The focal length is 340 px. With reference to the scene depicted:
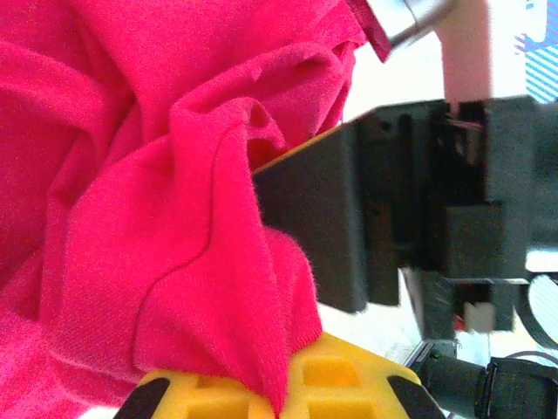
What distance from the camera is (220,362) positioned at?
0.224ft

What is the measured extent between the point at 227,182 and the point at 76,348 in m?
0.05

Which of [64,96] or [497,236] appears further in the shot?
[64,96]

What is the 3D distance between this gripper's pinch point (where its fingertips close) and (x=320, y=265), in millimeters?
28

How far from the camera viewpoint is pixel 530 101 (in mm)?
73

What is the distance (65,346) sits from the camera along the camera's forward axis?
8.0 centimetres

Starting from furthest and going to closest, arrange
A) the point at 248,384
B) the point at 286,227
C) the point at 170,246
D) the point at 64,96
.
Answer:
the point at 64,96
the point at 286,227
the point at 170,246
the point at 248,384

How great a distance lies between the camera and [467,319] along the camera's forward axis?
0.10 metres

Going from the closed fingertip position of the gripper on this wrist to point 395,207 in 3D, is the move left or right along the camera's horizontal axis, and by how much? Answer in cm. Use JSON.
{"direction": "right", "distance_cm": 3.5}

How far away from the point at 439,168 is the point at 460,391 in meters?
0.39

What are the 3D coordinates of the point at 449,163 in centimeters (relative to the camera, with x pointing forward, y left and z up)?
(9.1, -4.7, 1.3)

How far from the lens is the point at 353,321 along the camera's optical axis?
1.043 feet

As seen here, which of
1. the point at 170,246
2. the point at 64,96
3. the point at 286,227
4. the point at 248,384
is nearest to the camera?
the point at 248,384

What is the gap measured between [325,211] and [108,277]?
6.2cm

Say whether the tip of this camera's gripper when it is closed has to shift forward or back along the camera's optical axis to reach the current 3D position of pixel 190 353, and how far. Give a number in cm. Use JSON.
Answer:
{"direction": "back", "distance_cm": 2.0}

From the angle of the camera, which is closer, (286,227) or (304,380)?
(304,380)

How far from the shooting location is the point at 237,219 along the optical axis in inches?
3.15

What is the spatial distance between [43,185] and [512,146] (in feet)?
0.51

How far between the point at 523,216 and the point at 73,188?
152 mm

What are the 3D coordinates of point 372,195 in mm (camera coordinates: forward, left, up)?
(102, -29, 4)

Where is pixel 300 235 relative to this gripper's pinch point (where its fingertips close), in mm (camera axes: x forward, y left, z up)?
(16, -8, 27)

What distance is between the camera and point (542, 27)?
0.46 metres

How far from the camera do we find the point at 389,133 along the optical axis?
96 millimetres

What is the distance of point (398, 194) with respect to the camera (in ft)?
0.33

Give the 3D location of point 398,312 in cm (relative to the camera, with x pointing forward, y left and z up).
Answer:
(38.7, -14.2, -11.6)

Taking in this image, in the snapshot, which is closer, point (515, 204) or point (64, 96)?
point (515, 204)
